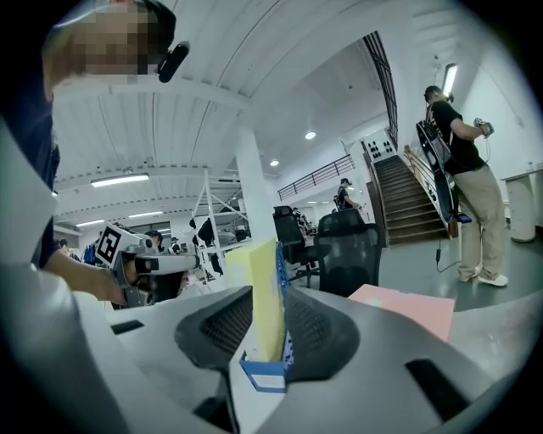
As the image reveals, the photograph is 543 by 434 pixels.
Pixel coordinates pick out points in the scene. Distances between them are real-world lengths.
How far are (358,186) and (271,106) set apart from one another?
532.2cm

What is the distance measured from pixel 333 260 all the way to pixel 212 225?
127.4 centimetres

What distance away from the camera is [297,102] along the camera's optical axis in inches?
121.73

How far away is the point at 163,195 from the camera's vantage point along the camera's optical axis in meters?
3.285

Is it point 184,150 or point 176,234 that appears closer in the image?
point 184,150

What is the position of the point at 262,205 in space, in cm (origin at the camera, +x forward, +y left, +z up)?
(157.6, 11.7, 16.0)

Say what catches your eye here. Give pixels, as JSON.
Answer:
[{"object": "yellow folder", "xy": [262, 289]}, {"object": "person", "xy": [462, 169]}]

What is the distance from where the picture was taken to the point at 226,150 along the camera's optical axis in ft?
7.318

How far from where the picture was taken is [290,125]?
4.114 metres

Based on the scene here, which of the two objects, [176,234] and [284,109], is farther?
[176,234]

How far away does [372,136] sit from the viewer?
5045mm

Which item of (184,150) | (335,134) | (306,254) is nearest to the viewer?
(306,254)

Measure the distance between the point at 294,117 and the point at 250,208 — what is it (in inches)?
163.95

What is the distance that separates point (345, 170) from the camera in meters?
5.417

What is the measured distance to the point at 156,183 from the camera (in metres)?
2.558

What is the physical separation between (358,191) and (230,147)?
542.2 cm

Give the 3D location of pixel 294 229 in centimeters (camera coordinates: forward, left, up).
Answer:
(186.3, -33.6, -16.0)

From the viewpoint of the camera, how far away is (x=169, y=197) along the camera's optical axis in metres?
3.535
